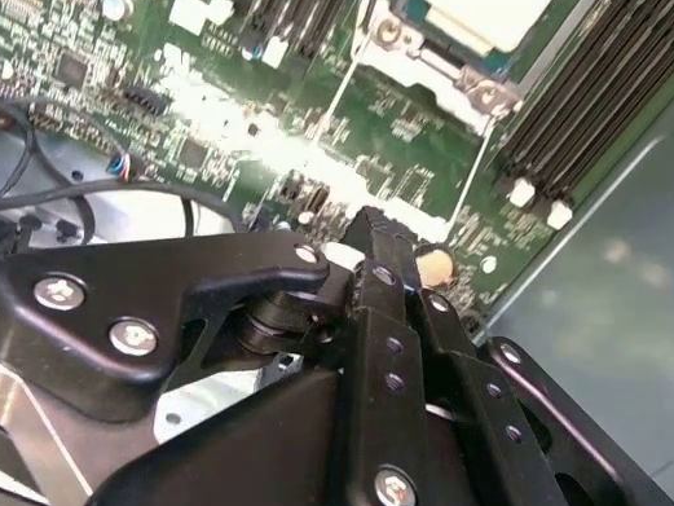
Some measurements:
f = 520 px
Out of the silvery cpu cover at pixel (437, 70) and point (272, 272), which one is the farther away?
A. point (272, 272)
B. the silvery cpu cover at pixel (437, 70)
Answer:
B
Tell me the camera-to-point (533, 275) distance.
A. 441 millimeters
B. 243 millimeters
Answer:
B
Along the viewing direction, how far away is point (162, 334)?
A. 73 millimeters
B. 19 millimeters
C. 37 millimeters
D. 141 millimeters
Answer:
A
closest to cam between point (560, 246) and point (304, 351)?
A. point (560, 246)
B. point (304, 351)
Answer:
B
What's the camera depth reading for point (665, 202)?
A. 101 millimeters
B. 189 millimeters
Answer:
B
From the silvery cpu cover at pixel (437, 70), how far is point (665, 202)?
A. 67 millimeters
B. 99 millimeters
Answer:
B
